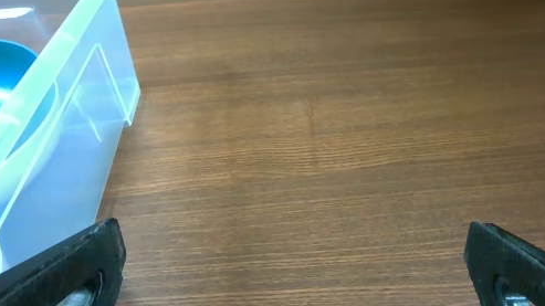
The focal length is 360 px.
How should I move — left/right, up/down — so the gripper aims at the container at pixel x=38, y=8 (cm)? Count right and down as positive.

-26, -1

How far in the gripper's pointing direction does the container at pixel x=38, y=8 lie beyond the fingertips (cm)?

28

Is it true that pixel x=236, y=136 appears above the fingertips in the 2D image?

yes

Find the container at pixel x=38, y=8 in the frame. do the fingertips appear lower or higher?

lower

